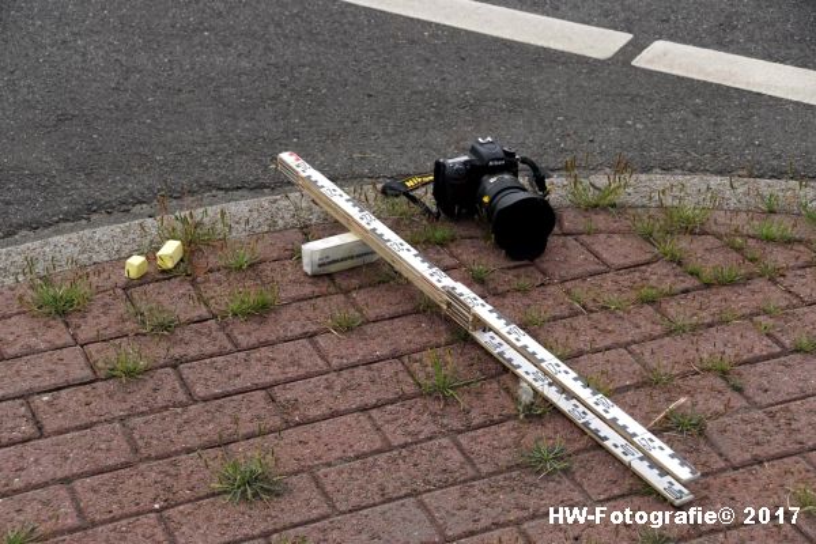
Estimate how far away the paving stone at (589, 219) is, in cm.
469.5
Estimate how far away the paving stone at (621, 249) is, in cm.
453.9
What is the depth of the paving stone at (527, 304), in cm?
421.9
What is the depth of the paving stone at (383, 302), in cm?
422.7
